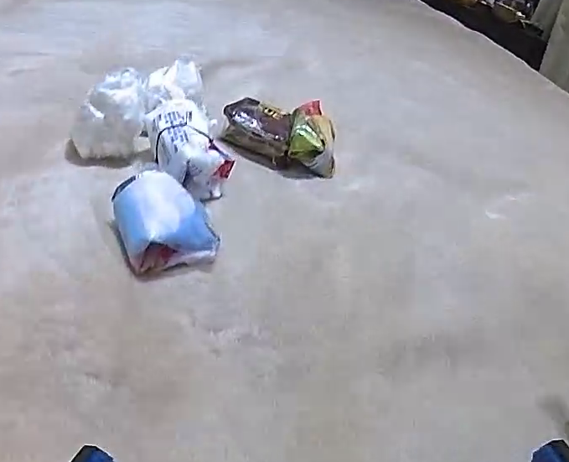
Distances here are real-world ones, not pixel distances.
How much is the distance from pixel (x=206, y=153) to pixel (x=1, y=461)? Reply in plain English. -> 0.191 m
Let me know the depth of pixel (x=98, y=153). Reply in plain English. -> Estimated at 0.312 m.
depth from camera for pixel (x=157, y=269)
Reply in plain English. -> 0.245 m or so.
